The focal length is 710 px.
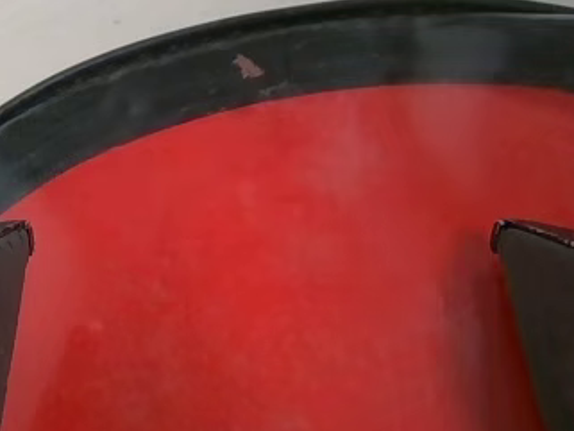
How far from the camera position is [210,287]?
118 mm

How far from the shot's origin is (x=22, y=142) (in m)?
0.146

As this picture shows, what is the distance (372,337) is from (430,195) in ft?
0.096

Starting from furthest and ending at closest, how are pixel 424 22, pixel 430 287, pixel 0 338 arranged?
1. pixel 424 22
2. pixel 430 287
3. pixel 0 338

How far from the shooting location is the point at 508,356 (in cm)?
10.3

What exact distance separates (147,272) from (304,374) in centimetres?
3.3

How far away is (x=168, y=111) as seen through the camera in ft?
0.490

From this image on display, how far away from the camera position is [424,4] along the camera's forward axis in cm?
15.4

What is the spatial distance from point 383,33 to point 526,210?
0.167 ft

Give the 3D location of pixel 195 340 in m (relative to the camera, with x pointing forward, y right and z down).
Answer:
(0.112, -0.015, 0.020)

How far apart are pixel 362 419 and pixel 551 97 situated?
0.072 metres

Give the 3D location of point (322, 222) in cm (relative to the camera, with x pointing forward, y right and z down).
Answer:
(12.5, 0.6, 0.1)

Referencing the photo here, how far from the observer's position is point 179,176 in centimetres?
13.6

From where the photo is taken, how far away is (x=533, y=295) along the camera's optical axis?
0.325ft

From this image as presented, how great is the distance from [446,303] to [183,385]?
4.2cm

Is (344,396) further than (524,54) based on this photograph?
No

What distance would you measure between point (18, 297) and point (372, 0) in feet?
0.330

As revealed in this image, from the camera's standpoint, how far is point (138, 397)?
0.345ft

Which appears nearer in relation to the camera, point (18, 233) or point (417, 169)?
point (18, 233)

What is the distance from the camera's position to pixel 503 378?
10.2cm

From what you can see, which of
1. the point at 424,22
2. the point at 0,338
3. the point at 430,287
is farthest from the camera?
the point at 424,22

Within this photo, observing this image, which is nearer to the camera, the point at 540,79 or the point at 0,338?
the point at 0,338

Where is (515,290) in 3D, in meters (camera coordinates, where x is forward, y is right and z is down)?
(0.104, 0.032, 0.011)
